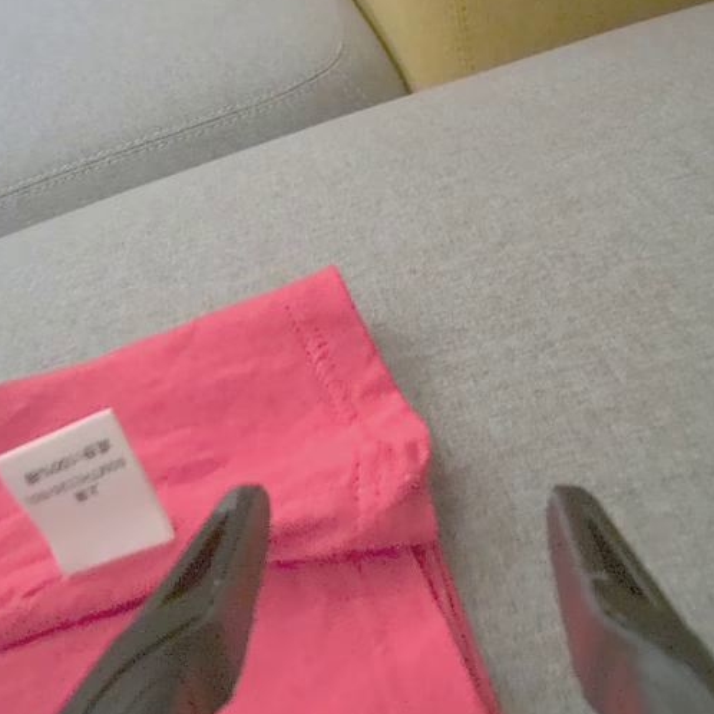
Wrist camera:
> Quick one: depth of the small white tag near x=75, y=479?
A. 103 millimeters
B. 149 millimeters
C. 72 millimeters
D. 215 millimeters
B. 149 millimeters
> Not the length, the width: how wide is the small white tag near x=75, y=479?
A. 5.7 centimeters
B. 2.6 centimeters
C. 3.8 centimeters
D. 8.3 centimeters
B. 2.6 centimeters
